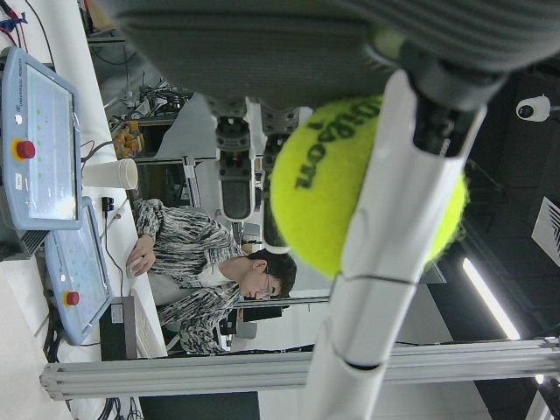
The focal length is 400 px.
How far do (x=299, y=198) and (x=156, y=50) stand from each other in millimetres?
52

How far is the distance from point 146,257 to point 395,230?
1370 millimetres

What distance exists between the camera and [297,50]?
91 mm

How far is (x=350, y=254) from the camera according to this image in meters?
0.102

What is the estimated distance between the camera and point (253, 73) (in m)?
0.100

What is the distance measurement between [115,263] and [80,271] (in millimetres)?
278

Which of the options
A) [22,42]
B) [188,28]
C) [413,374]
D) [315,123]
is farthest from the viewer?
[22,42]

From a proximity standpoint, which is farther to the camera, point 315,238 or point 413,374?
point 413,374

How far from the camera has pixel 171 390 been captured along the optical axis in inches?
26.64

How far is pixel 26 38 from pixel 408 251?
0.996m

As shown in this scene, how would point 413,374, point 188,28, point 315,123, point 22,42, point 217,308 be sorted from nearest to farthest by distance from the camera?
point 188,28 → point 315,123 → point 413,374 → point 22,42 → point 217,308

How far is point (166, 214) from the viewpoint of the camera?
172.1 cm

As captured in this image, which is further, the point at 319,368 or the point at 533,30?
the point at 319,368

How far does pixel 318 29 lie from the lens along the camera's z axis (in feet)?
0.280

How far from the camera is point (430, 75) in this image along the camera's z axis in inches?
3.07

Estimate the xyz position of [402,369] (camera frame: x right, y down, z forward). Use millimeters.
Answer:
(200, 268, 670)

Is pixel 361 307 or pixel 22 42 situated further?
pixel 22 42

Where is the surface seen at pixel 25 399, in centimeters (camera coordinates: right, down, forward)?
(-41.1, 30.8, 64.7)

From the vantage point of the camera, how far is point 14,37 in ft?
2.617

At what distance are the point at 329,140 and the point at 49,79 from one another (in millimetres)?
820

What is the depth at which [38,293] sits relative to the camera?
837mm

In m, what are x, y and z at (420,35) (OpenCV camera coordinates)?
(0.024, -0.030, 0.070)

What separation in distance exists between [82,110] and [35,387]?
2.249 ft
